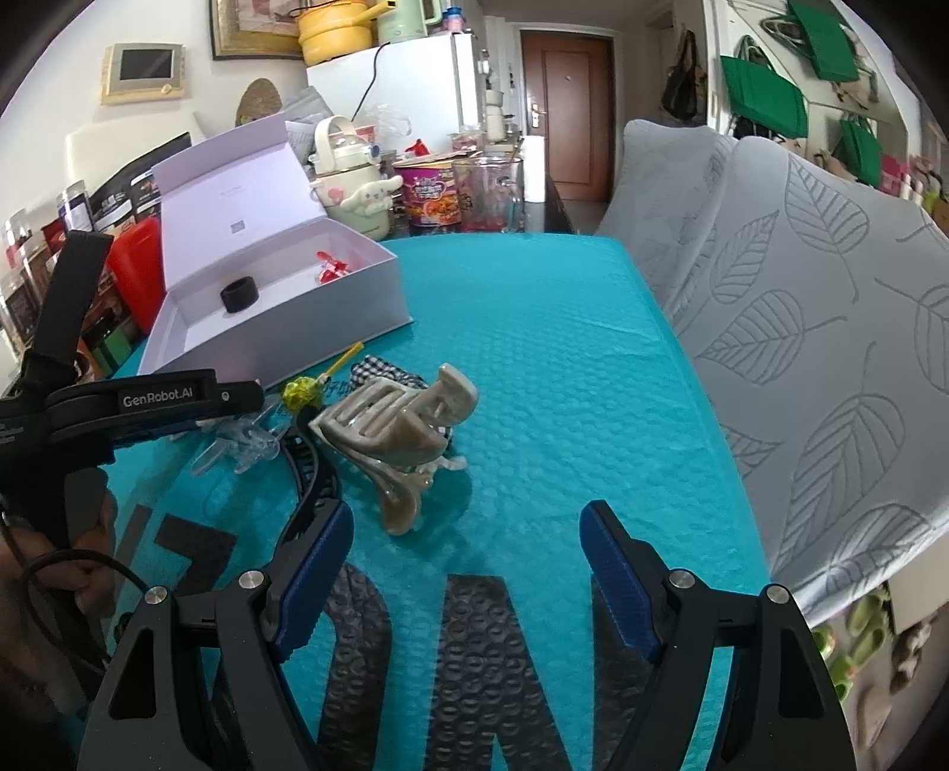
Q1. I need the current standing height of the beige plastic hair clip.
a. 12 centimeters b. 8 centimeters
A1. b

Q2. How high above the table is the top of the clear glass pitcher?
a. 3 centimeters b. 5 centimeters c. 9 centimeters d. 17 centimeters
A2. c

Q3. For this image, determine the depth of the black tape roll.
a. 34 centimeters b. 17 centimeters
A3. a

